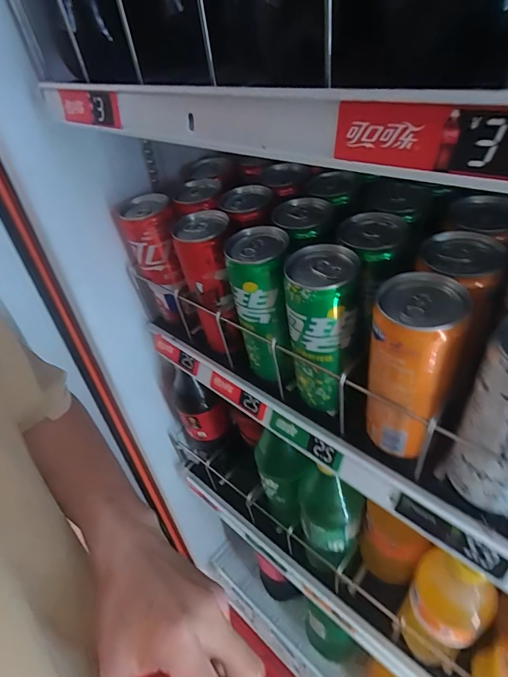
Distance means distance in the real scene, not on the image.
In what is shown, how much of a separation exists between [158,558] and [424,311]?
0.27 meters

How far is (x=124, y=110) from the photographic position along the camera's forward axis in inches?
9.62

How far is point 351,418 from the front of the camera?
33.4 cm

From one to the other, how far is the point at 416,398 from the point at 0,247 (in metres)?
0.44

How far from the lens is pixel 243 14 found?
0.20 m

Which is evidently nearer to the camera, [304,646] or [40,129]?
[40,129]

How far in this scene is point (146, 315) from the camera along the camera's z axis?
1.625ft

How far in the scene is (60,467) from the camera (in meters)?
0.35

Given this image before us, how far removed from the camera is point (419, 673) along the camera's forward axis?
17.08 inches

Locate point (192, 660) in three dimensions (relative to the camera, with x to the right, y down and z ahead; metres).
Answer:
(-0.039, 0.202, 0.242)

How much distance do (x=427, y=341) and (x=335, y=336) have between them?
0.08m

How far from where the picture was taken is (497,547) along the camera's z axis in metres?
0.26

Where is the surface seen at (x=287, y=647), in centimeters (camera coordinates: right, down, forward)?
(6.5, 59.8, 74.6)

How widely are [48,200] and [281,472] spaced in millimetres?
388

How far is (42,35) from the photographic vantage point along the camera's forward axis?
0.30 meters

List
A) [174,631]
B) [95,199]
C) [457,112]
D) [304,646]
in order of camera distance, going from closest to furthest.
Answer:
[457,112] < [174,631] < [95,199] < [304,646]

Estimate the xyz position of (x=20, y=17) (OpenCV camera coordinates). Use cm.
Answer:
(-17.9, -24.6, 29.7)

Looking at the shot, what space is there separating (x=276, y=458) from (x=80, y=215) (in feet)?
1.13

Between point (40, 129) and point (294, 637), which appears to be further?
point (294, 637)

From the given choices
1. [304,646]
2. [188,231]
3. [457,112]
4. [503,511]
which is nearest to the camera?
[457,112]

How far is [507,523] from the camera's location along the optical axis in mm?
271

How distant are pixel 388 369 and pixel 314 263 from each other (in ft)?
0.30
